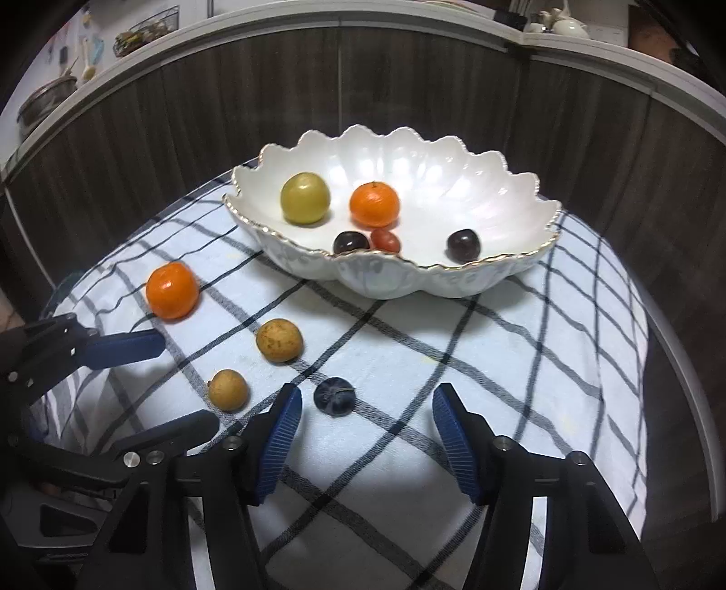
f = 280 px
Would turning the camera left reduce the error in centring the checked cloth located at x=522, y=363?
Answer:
No
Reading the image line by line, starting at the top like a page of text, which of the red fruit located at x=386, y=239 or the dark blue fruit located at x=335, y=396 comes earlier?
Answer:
The red fruit
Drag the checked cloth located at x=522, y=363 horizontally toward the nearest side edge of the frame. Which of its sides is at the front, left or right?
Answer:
Right
